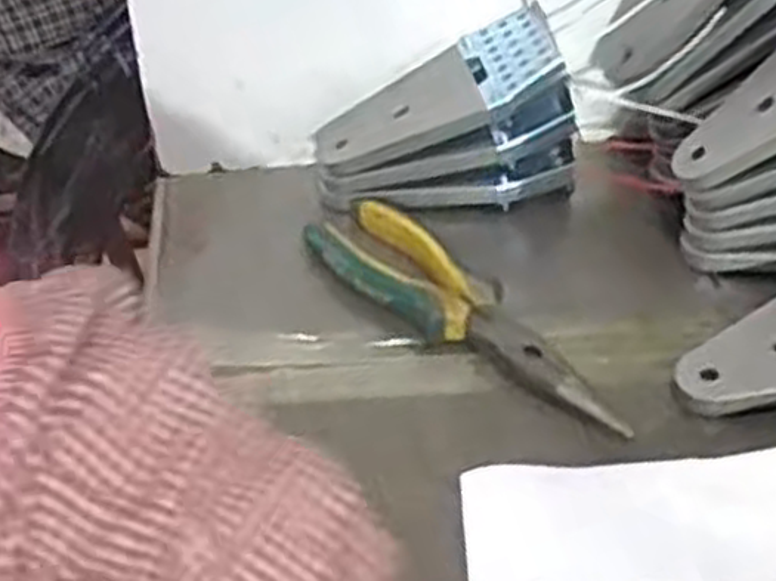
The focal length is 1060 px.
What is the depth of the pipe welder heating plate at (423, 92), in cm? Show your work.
Opposite edges: (323, 166), (549, 28)
Real span across the line of sight ≈ 14.5 cm
Apparent span = √((549 - 323)² + (166 - 28)²) = 265 px
Depth = focal length · real span / apparent span = 1060 · 14.5 / 265 = 58.0 cm
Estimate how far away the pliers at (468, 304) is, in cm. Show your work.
Opposite edges: (324, 220), (630, 438)
Real span across the line of sight ≈ 18.3 cm
Apparent span = √((630 - 324)² + (438 - 220)²) = 376 px
Depth = focal length · real span / apparent span = 1060 · 18.3 / 376 = 51.6 cm
